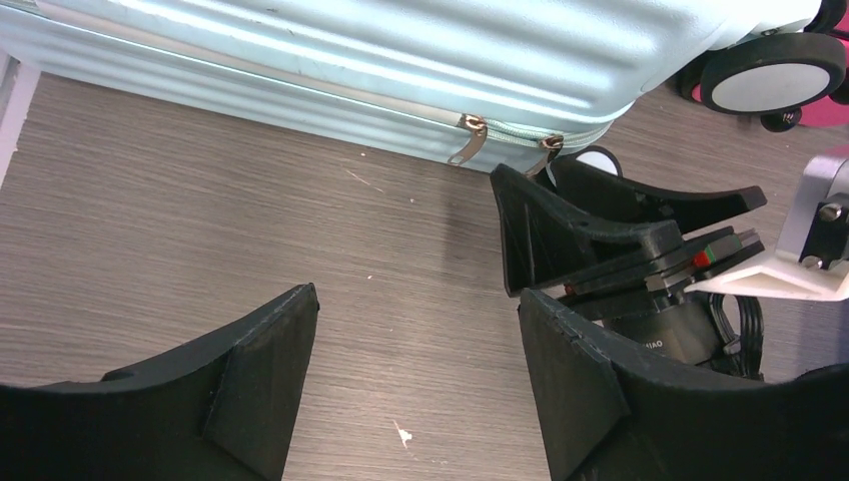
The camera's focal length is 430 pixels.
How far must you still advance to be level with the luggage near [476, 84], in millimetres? 120 millimetres
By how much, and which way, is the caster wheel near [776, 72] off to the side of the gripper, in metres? right by 0.164 metres
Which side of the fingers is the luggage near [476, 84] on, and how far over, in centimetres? right by 3.0 centimetres
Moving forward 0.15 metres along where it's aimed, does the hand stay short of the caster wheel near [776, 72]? nope
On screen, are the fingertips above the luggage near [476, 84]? nope
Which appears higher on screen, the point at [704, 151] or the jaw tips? the point at [704, 151]
